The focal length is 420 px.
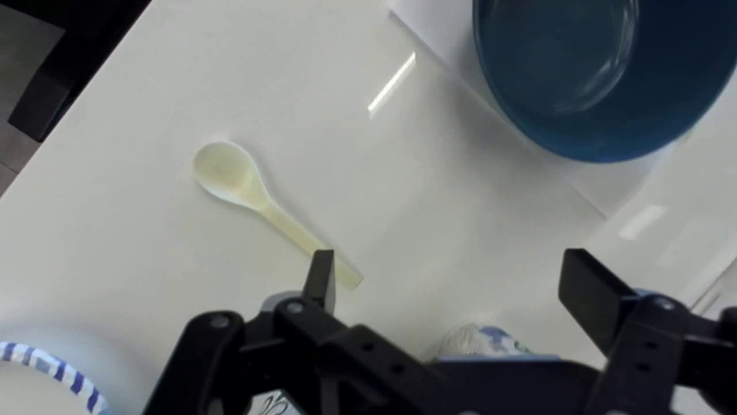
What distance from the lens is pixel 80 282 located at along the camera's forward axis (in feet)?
0.968

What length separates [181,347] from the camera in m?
0.098

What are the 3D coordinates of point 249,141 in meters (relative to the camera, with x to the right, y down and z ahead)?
(-0.084, -0.048, 0.293)

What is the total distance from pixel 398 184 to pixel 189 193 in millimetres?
148

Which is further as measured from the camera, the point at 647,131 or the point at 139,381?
the point at 139,381

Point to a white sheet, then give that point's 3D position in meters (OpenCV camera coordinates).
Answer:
(444, 29), at (0.051, -0.127, 0.296)

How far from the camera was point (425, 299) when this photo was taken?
0.336 metres

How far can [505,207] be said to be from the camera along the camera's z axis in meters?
0.330

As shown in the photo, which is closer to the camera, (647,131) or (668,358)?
(668,358)

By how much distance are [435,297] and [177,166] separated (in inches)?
8.43

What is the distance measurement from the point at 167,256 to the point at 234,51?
150 mm

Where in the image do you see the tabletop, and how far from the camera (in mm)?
(143, 126), 281 mm

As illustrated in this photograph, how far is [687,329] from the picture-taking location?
105 millimetres

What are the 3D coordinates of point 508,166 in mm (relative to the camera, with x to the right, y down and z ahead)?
(105, -34, 324)

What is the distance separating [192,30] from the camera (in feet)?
0.898

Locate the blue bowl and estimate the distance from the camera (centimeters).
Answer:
(604,74), 31.8 centimeters

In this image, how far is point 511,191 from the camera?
1.078 feet

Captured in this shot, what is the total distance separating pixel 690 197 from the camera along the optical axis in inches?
13.90

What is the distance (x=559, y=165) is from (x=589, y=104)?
0.162ft

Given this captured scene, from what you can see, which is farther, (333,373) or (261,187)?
(261,187)
